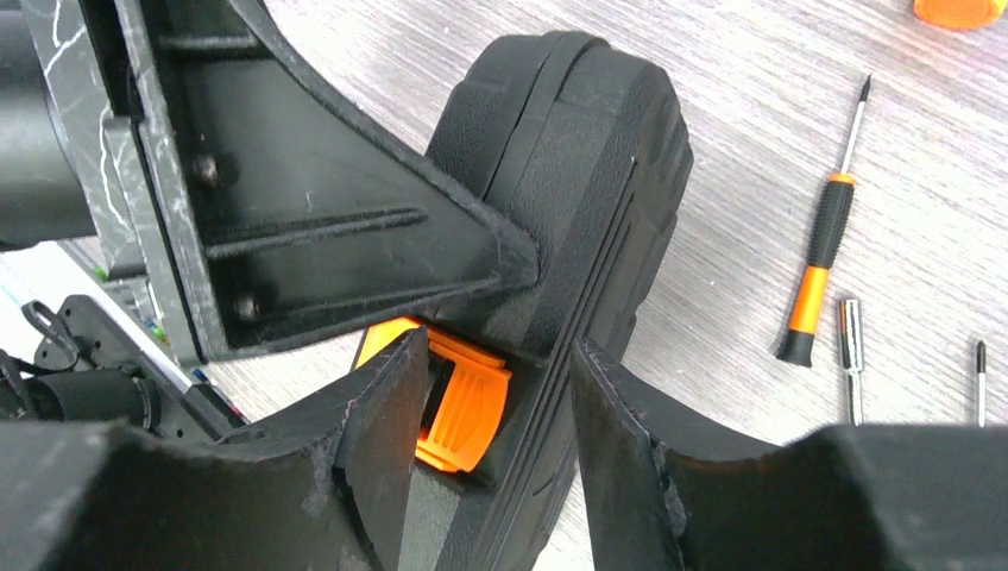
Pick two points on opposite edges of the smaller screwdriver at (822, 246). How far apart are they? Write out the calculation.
Actual span ≈ 14.1 cm
Endpoints: (793, 363), (862, 86)
Span in the image = √((862 − 793)² + (363 − 86)²) = 285 px
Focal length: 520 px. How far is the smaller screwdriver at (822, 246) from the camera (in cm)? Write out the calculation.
Depth = focal length × actual span ÷ span in the image = 520 × 14.1 ÷ 285 = 25.7 cm
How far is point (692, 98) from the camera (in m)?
0.274
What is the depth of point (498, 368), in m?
0.148
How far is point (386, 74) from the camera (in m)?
0.327
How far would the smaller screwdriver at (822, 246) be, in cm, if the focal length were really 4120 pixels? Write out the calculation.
Depth = focal length × actual span ÷ span in the image = 4120 × 14.1 ÷ 285 = 203.8 cm
